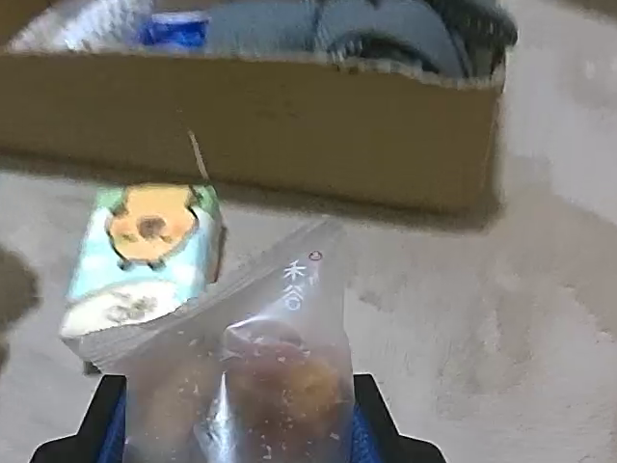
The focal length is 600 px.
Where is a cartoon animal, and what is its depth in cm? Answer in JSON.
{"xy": [150, 223], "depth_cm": 20.6}
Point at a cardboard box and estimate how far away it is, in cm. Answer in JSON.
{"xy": [290, 122], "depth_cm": 20.6}
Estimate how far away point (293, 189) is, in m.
0.235
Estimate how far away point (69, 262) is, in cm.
23.3
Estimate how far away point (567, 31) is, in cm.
28.7
